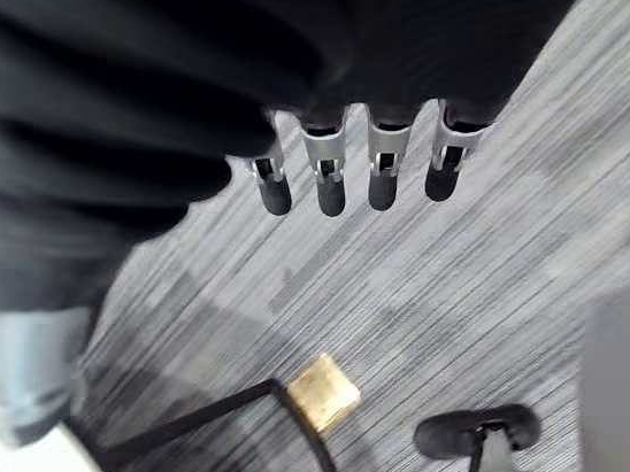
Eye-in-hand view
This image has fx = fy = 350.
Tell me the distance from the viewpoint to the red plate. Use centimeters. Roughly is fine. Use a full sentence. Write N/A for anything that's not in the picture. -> N/A
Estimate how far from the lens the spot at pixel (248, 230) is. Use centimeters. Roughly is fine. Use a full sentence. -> The distance from the camera to the spot at pixel (248, 230) is 72 cm.
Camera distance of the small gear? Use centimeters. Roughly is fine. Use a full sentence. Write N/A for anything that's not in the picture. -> N/A
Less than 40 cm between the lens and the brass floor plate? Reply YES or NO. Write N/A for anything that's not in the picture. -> NO
